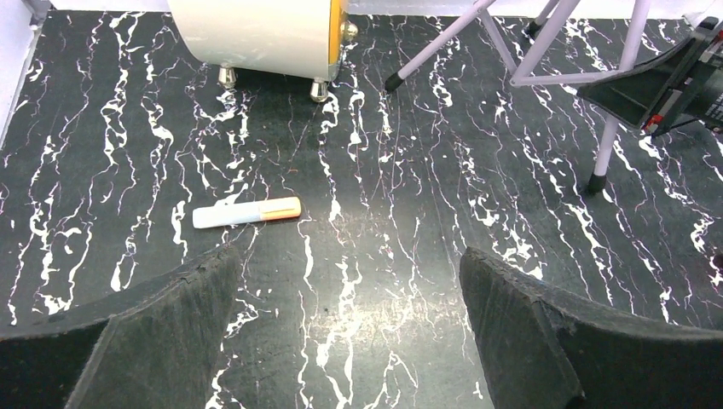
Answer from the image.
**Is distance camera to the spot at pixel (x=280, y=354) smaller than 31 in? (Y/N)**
Y

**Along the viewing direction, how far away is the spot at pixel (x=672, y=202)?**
501 mm from the camera.

